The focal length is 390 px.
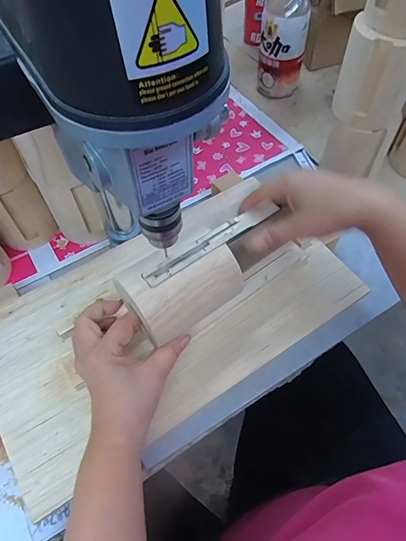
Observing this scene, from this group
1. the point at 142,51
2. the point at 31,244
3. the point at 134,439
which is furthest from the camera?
the point at 31,244

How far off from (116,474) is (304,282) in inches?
10.46

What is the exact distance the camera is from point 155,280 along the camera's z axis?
34.0 centimetres

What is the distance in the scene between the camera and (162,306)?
33.5 cm

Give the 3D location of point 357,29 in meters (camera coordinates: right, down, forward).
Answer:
(0.157, -0.246, 0.400)

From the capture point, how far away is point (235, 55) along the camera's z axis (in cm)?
74.8

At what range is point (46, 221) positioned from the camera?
0.491 m

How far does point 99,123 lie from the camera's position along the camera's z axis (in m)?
0.176

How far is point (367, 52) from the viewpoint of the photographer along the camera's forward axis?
0.403 meters

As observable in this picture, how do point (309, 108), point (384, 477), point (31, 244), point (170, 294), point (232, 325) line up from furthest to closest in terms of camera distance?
point (309, 108) → point (31, 244) → point (232, 325) → point (170, 294) → point (384, 477)

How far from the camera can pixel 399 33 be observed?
381 mm

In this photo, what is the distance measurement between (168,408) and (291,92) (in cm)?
54.1

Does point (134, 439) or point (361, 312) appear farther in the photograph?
point (361, 312)

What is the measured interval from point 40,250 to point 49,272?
0.124 feet

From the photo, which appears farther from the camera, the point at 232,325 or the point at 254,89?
the point at 254,89

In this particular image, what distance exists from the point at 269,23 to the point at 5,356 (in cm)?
55.9

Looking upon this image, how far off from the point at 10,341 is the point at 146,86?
0.332 meters

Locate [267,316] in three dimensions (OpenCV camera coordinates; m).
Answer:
(0.068, 0.049, 0.413)

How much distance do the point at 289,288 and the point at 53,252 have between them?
0.983 feet

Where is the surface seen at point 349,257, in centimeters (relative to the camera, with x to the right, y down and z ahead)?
(17.6, -1.6, 47.3)

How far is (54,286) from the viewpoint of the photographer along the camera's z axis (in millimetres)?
443

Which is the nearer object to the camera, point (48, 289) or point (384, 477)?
point (384, 477)

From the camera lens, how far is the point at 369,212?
0.314 metres
